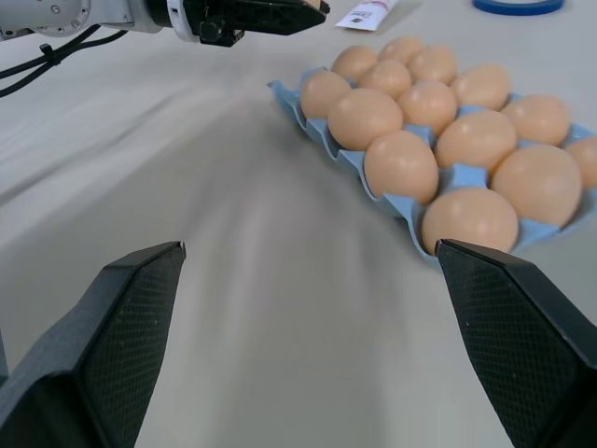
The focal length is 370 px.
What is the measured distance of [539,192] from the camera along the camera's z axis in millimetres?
189

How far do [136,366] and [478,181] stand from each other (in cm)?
19.7

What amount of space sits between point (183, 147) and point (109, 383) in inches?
10.82

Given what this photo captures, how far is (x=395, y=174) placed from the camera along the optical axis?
21.0cm

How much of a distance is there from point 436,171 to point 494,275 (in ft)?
0.49

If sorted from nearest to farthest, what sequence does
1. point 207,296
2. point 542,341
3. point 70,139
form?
point 542,341
point 207,296
point 70,139

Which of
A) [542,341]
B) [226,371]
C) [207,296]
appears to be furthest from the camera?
[207,296]

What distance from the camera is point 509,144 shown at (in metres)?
0.21

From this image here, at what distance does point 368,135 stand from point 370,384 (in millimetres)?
146

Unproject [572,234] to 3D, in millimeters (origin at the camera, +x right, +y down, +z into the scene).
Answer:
(159, 7, 208)

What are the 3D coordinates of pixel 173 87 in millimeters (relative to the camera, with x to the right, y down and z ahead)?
(-133, -150, 405)

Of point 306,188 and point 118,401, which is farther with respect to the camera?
point 306,188

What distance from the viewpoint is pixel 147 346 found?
7.7 centimetres

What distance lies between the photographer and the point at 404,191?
0.683ft

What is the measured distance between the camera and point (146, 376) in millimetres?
75

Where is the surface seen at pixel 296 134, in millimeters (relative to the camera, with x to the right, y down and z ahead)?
(2, -74, 311)

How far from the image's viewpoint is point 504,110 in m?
0.25

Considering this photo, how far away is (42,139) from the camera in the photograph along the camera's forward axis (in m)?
0.35

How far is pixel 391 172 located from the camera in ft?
0.69

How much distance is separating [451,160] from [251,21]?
0.568 ft

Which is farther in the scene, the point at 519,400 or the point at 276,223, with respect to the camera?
the point at 276,223

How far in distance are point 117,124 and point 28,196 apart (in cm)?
10.9

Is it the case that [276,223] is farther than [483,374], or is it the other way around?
[276,223]
